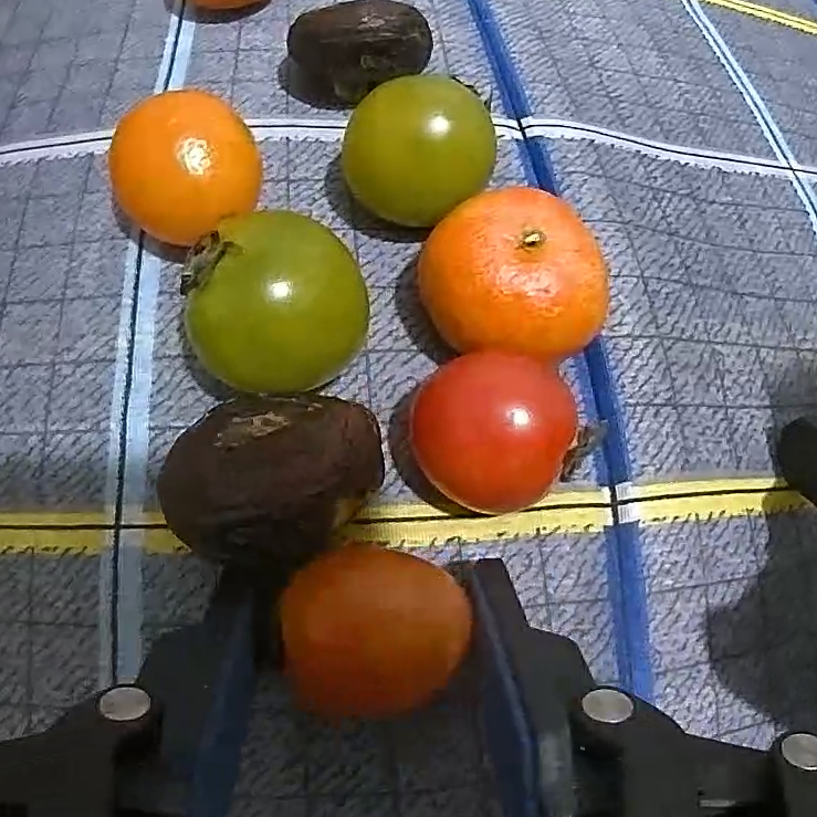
Left/right direction to push the red-orange tomato at column 491, row 425 to the dark wrinkled fruit at column 270, row 475: left.
the location of the orange at column 374, row 625 relative to the red-orange tomato at column 491, row 425, in camera left/right, up/down, forward/back: 0.8 in to the left, 1.2 in down and 0.6 in back
In this shot, the vertical image direction of the dark wrinkled fruit at column 270, row 475 with respect to the orange at column 374, row 625 is up.
